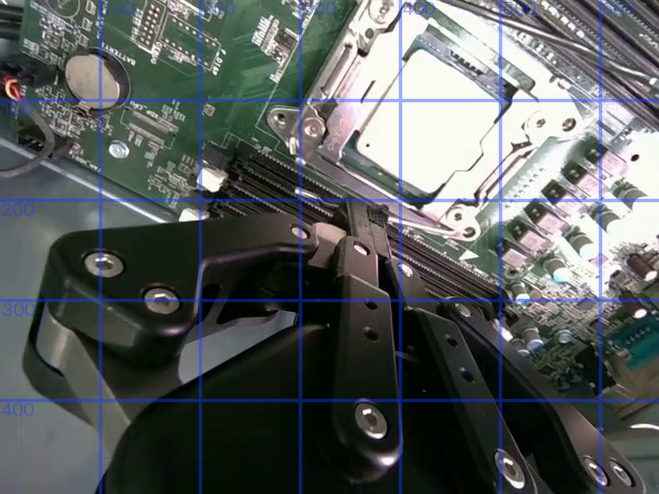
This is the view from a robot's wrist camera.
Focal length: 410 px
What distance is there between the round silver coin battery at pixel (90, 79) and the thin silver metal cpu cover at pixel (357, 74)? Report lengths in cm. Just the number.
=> 9.8
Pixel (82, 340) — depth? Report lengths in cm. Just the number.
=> 6.8
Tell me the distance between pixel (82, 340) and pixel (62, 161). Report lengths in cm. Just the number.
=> 13.5
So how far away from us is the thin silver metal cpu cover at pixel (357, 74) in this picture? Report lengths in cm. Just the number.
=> 14.1
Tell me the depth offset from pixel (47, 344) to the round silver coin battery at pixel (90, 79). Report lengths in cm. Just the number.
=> 7.6
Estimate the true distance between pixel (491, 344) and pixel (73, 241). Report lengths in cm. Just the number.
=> 9.9
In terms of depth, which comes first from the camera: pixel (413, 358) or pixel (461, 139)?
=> pixel (413, 358)
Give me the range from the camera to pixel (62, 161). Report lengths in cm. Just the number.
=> 17.0
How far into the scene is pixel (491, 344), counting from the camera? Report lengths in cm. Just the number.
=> 10.7
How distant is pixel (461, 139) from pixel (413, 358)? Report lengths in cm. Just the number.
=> 9.2
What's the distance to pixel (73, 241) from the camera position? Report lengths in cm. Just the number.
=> 7.3
